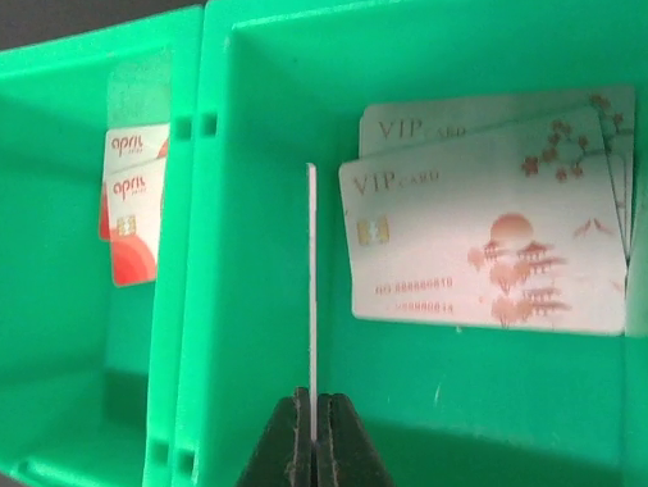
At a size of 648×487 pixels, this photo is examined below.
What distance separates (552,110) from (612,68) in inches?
0.89

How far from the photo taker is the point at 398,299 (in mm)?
179

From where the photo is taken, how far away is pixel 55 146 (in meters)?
0.21

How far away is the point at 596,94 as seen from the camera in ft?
0.51

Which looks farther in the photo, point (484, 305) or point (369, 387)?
point (369, 387)

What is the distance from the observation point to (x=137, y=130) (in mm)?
228

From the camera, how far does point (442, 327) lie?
0.587 feet

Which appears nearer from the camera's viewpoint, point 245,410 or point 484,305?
point 245,410

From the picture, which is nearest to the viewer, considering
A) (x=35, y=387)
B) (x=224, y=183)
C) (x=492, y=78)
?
(x=224, y=183)

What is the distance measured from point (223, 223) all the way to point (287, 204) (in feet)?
0.11

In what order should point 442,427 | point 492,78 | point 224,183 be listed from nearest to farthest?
point 224,183
point 492,78
point 442,427

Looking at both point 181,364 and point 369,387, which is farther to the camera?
point 369,387

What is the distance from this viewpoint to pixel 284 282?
16.0 centimetres

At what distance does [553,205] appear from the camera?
162 millimetres

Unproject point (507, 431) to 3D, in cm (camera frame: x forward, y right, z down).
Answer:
(16.9, 6.1, 6.3)

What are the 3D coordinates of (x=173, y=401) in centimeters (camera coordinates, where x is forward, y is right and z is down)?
(13.1, -4.0, 4.2)

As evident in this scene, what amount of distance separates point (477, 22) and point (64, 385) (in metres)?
0.22

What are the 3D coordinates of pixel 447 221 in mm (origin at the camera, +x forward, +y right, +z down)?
(176, 42, -8)

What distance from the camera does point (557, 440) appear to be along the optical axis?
163 millimetres

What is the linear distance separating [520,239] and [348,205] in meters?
0.06

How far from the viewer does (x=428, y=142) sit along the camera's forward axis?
17.7cm

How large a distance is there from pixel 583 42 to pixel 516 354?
0.10 meters

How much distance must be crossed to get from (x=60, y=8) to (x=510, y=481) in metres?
0.33
